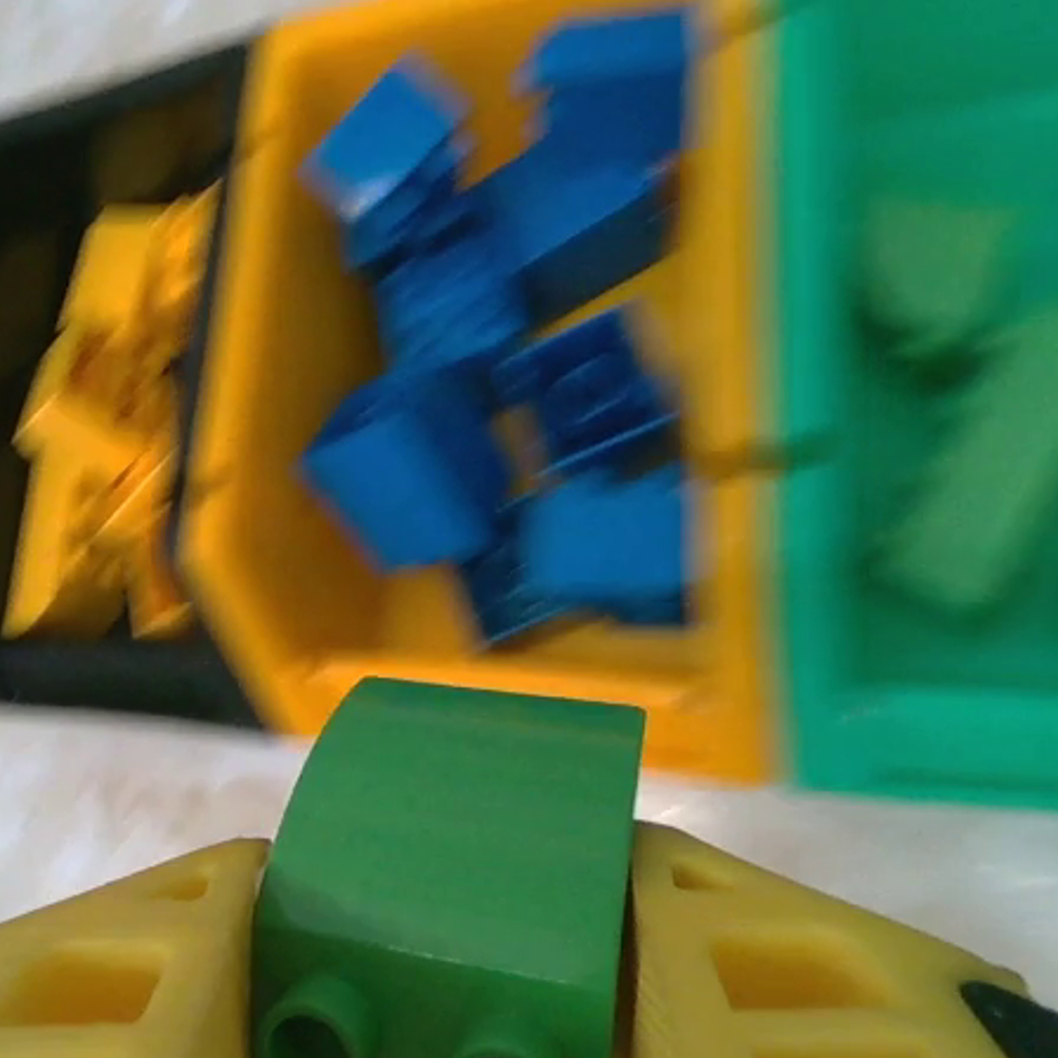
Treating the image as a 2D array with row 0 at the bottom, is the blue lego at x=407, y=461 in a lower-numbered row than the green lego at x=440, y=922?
no
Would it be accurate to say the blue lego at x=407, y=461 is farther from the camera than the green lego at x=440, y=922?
yes
